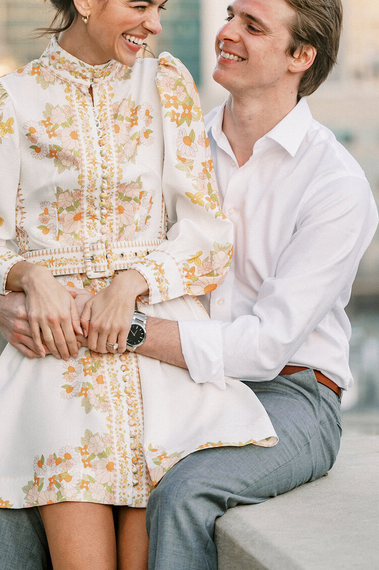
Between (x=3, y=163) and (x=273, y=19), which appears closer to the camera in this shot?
(x=3, y=163)

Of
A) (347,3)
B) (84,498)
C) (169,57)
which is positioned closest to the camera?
(84,498)

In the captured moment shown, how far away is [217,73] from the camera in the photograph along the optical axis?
8.69 feet

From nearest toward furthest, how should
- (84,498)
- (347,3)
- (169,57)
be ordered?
(84,498)
(169,57)
(347,3)

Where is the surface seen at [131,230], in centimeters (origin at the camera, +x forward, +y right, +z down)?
(229, -13, -12)

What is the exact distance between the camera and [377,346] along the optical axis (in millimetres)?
38944

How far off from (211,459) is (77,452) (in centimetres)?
27

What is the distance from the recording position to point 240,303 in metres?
2.48

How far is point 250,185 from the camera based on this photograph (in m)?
2.53

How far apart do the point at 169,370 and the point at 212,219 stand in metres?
0.35

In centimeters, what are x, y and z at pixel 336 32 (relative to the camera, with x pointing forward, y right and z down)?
(268, 39, -67)

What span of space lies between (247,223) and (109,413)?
640mm

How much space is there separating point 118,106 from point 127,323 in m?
0.53

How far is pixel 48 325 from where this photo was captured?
2.14m

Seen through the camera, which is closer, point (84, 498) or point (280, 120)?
point (84, 498)

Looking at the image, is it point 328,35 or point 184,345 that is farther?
point 328,35

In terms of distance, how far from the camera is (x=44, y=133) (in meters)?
2.26

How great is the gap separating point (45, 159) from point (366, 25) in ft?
245

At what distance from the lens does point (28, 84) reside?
2310mm

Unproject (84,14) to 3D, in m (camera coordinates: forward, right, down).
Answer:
(2.28, -0.24, -0.62)

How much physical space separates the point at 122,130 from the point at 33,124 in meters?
0.20

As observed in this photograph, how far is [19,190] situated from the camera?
2.28 m

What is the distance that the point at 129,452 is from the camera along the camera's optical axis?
6.96ft
